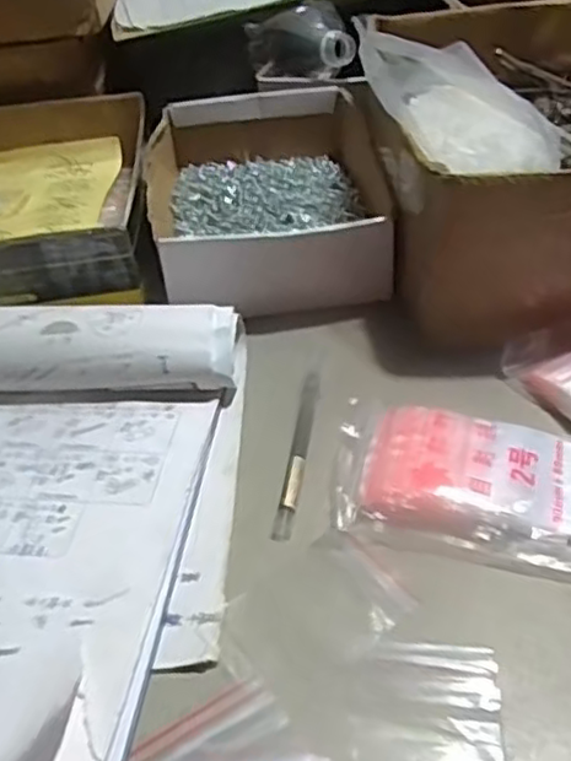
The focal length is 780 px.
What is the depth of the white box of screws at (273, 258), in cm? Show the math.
Edges: (144, 197), (391, 199)
Physical span parallel to the image plane ≈ 19.6 cm
Span in pixels = √((391 - 144)² + (199 - 197)²) = 247 px
Distance from the camera = focal length × physical span / span in pixels = 780 × 19.6 / 247 = 61.9 cm
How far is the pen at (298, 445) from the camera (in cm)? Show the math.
Edges: (316, 370), (279, 541)
Physical span parallel to the image plane ≈ 9.6 cm
Span in pixels = √((316 - 279)² + (541 - 370)²) = 175 px
Distance from the camera = focal length × physical span / span in pixels = 780 × 9.6 / 175 = 42.8 cm
